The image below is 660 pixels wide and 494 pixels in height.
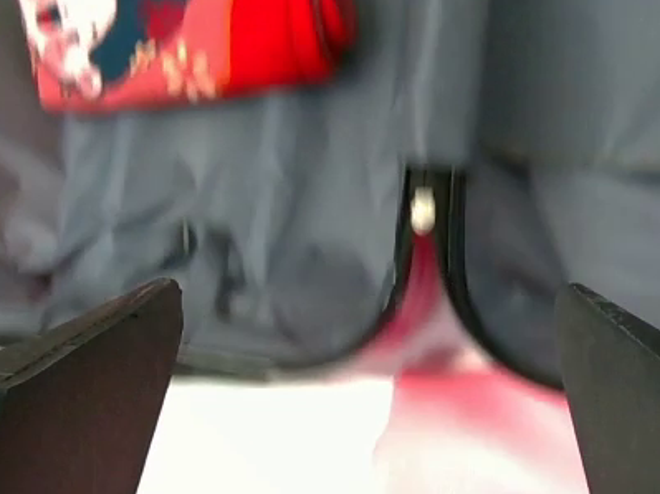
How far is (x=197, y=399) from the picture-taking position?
1.646 feet

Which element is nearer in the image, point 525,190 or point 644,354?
point 644,354

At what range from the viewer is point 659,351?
96 mm

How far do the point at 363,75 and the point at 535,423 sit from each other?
0.269 meters

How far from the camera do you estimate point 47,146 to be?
0.565 metres

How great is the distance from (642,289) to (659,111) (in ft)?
0.347

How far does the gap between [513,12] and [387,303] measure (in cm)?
19.2

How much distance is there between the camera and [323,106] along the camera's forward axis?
474 millimetres

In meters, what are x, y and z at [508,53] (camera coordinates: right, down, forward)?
(0.107, -0.116, 0.375)

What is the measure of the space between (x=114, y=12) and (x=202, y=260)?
0.208 meters

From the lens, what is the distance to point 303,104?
0.476 meters

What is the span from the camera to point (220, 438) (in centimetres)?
48.8

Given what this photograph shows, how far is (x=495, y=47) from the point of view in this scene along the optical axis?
374 millimetres

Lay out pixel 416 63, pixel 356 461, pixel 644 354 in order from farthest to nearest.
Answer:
pixel 356 461
pixel 416 63
pixel 644 354

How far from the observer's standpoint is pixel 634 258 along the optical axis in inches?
14.80

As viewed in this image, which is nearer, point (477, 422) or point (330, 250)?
point (477, 422)

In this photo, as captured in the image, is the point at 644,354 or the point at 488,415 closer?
the point at 644,354

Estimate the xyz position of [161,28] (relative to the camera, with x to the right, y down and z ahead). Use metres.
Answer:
(-0.126, -0.165, 0.492)

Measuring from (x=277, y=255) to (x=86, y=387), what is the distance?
1.149 feet

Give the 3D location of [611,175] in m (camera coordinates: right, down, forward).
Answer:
(0.172, -0.043, 0.381)

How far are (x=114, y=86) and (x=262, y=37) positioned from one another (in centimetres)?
13.3

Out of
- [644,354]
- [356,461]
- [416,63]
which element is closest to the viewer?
[644,354]

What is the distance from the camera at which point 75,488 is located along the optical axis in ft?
0.350
